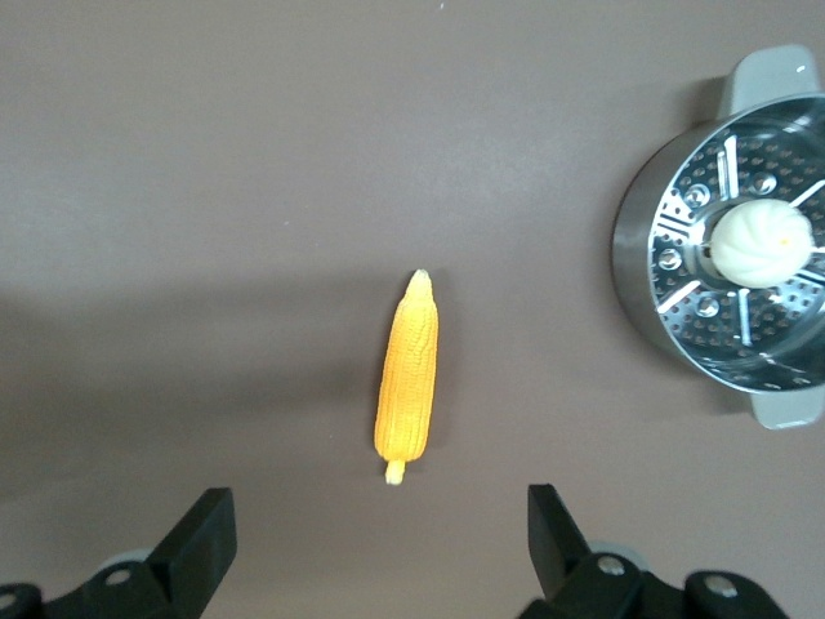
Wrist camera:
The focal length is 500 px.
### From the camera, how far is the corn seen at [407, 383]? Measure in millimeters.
449 millimeters

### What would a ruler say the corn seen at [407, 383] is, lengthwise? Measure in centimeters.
20.9 centimeters

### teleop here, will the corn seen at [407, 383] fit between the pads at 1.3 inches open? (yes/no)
No

